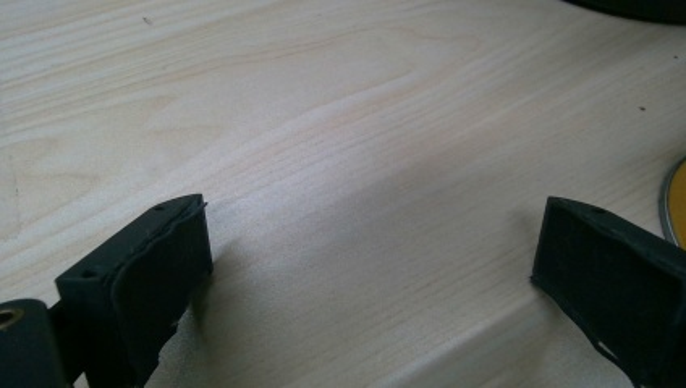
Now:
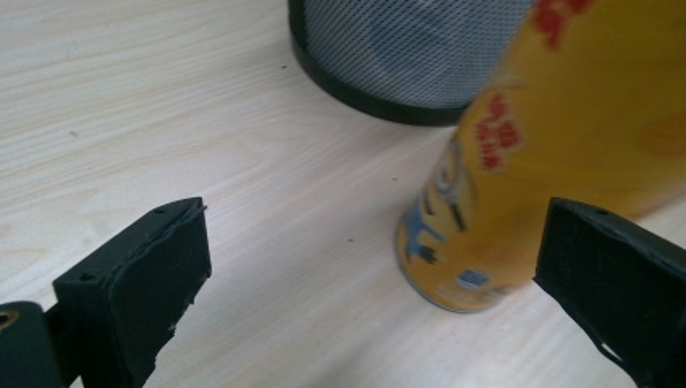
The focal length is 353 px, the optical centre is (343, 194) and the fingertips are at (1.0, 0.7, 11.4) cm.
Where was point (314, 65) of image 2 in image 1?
out of view
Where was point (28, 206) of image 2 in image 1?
[83, 113]
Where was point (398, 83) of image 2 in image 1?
out of view
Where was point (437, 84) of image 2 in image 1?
out of view
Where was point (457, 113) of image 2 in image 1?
out of view
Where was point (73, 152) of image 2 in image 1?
[146, 45]
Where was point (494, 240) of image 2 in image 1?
out of view
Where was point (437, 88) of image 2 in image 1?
out of view
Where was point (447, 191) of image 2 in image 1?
out of view
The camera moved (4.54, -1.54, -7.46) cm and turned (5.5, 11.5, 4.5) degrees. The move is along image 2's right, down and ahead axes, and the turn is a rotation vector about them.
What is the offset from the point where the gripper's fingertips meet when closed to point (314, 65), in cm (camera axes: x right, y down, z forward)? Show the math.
Same point in image 1: out of view, so can't triangulate
Depth by eye: about 24.9 cm
Right of the camera = (x - centre x) * depth / focal length = (314 - 343) * 24.9 / 353 = -2.0 cm
Down from the camera = (y - centre y) * depth / focal length = (65 - 194) * 24.9 / 353 = -9.1 cm
Offset = (right, down, depth) - fingertips = (-2.0, -9.1, 24.9) - (1.0, 0.7, 11.4) = (-3.0, -9.8, 13.5) cm
Between the fingers? no
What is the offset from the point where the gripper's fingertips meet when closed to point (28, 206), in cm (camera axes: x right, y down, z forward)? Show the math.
Same point in image 1: (83, 113)
Lens distortion: small
Corrected for the turn = (83, 113) rotated by (-5.5, -11.5, -4.5) degrees = (-47, 163)
Parallax in x = -47 - 28 = -75 px
Pixels from centre = -47 - 343 = -390 px
Depth = (focal length * move right - pixels from centre * move ahead) / parallax = (353 * 4.54 - (-390) * (-7.46)) / (-75) = (1602.62 - 2909.4) / (-75) = -1306.78 / (-75) = 17.4 cm
Right of the camera: about -15.7 cm
Down from the camera: about 0.6 cm
Offset = (right, down, depth) - fingertips = (-15.7, 0.6, 17.4) - (1.0, 0.7, 11.4) = (-16.7, -0.1, 6.0) cm
Between the fingers? no
